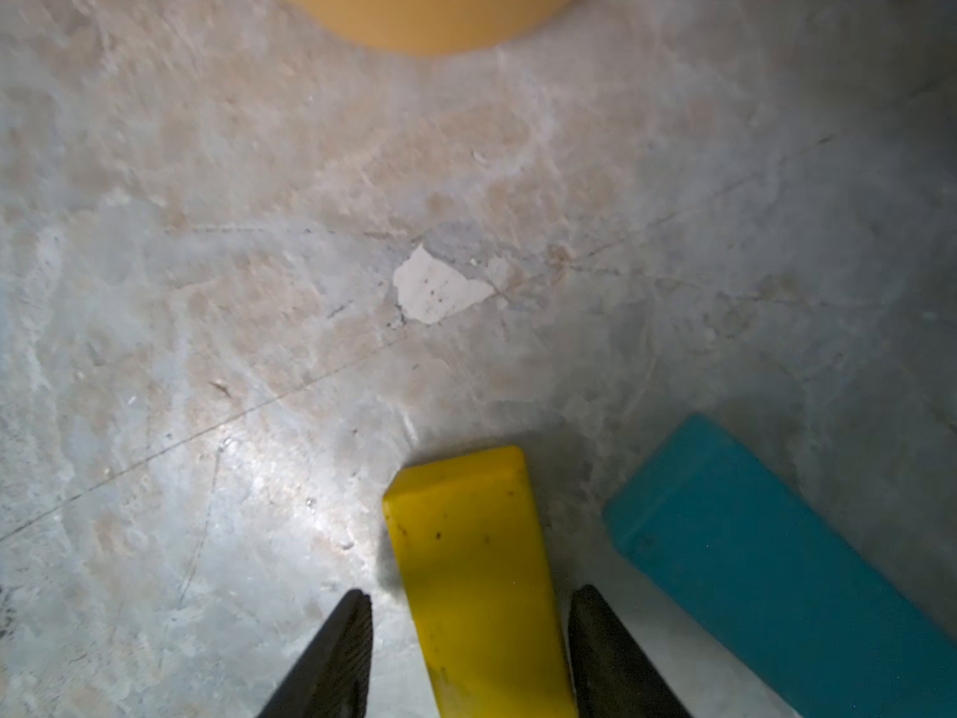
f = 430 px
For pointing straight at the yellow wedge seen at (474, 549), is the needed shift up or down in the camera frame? up
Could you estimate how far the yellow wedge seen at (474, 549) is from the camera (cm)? 8.4 cm
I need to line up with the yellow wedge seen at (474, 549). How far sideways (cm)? 0.3 cm to the right
